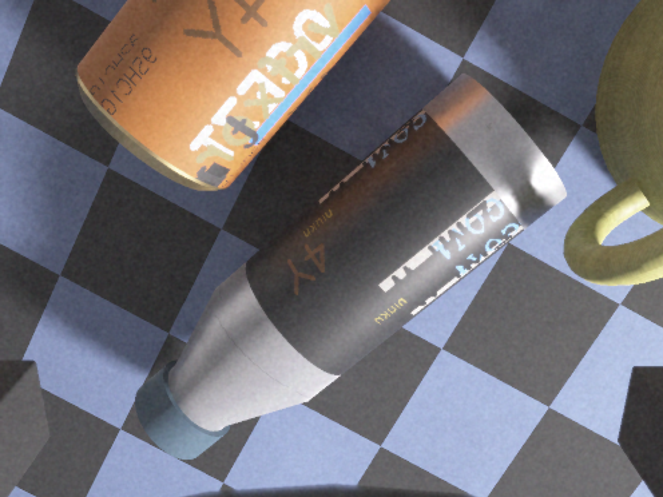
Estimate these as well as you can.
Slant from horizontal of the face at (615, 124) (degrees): 90
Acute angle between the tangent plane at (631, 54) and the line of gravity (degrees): 0
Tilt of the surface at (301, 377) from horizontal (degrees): 31
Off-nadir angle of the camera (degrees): 13
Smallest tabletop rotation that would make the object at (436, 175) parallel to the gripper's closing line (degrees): 42
